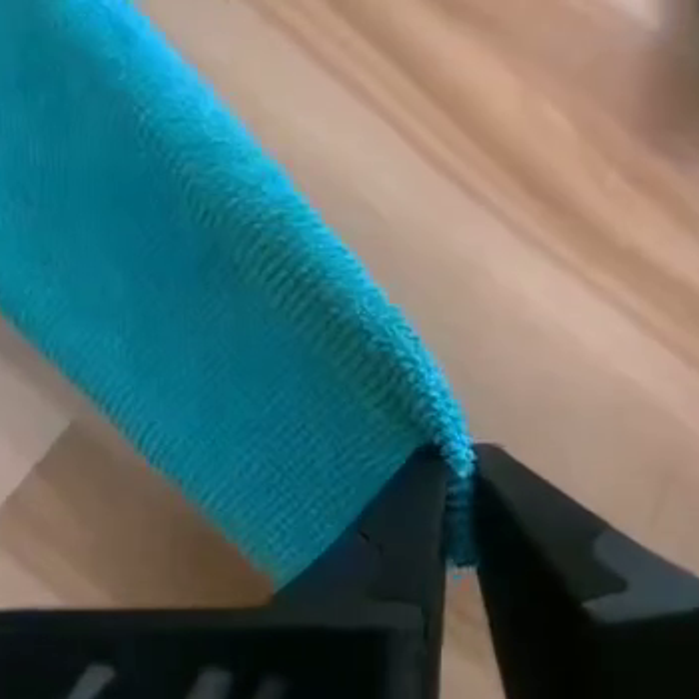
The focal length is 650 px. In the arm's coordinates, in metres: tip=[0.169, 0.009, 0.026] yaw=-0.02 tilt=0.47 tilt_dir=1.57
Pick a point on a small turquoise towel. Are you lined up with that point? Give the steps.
Small turquoise towel: at (18, 116)
Going straight down, the gripper lands at: (447, 460)
Gap right in the picture ≈ -0.100 m
Gap up in the picture ≈ 0.079 m
Picture right, in the arm's axes = (cos(yaw), sin(yaw)) = (cos(-0.02), sin(-0.02)) = (1.000, -0.020)
Picture up, in the arm's axes = (-sin(yaw), cos(yaw)) = (0.020, 1.000)
Move = gap right · picture right + gap up · picture up = -0.100 · (1.000, -0.020) + 0.079 · (0.020, 1.000) = (-0.098, 0.081) m
New position = tip + move = (0.169, 0.009) + (-0.098, 0.081) = (0.071, 0.090) m
Distance to move = √((-0.098)² + 0.081²) = 0.127 m
Lined up (within 0.02 m)? 0.127 ≥ 0.02, so no
